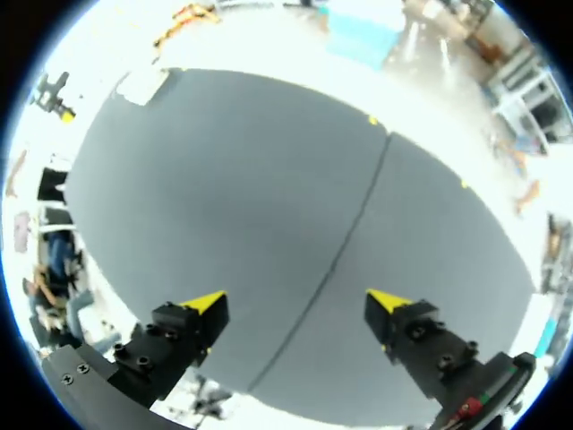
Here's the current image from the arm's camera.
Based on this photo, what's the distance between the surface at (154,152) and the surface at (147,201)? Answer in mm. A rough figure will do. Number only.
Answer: 121
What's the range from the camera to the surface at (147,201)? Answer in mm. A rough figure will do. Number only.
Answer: 336
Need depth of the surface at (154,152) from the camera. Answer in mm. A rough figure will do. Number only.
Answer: 345
